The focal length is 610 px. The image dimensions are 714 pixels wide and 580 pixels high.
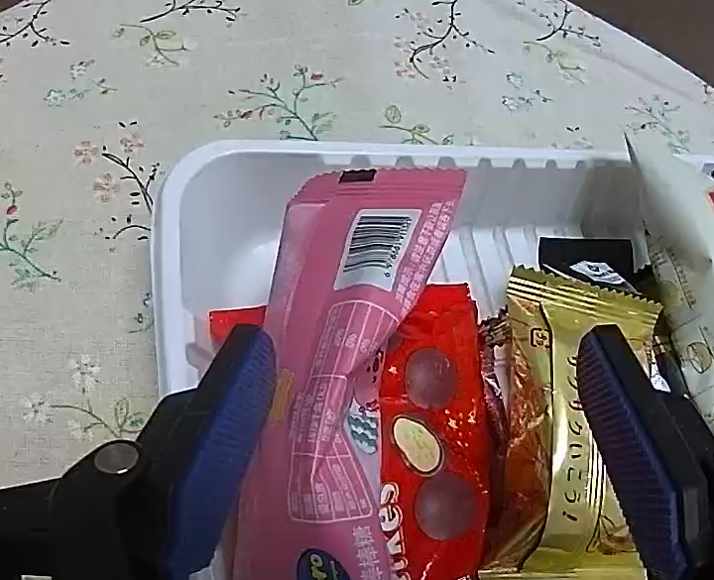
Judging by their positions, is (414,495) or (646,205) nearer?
(414,495)

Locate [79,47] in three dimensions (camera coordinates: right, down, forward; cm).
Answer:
(-12.4, -9.9, 23.3)

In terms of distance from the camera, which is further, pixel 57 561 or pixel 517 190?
pixel 517 190

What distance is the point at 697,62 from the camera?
1.214 metres

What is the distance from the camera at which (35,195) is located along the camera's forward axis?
0.659ft

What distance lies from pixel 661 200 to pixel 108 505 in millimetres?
202

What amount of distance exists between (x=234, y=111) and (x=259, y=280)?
8.0 cm

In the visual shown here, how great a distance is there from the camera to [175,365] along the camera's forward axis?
155mm

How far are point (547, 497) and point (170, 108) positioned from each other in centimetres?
19.5

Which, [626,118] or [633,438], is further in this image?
[626,118]

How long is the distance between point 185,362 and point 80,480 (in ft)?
0.270

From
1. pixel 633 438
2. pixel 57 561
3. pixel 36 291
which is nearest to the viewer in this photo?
pixel 57 561

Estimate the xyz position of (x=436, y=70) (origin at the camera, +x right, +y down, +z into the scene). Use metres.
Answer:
(0.036, -0.101, 0.269)

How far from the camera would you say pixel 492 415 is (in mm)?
168

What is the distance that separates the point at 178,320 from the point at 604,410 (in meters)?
0.109

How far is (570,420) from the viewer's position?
0.507ft

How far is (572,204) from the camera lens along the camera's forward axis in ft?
0.763

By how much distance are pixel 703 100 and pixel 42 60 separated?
0.367m

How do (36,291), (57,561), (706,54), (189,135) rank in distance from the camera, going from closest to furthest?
(57,561) → (36,291) → (189,135) → (706,54)

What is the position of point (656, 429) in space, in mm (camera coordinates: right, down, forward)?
(43, 22, 82)

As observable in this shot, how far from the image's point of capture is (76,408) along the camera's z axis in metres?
0.174

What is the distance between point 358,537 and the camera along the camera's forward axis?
0.394 feet

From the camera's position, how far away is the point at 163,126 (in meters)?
0.228
